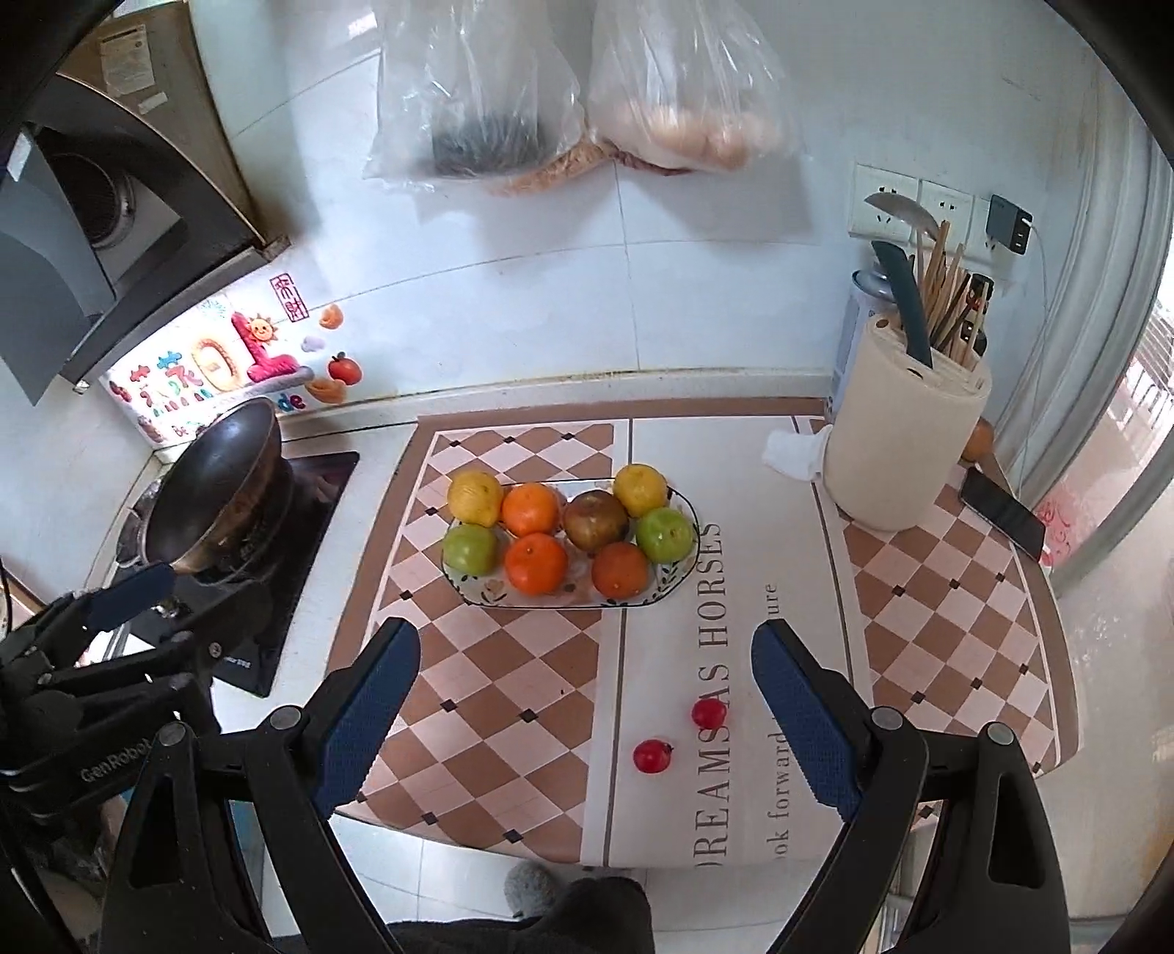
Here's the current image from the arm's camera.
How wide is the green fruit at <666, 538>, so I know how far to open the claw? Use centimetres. 5.1 cm
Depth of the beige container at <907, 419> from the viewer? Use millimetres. 336 mm
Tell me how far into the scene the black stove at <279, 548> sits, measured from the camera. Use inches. 21.6 in
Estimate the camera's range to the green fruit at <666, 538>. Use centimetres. 42.2 cm
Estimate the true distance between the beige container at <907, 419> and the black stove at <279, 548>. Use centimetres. 78.3 cm
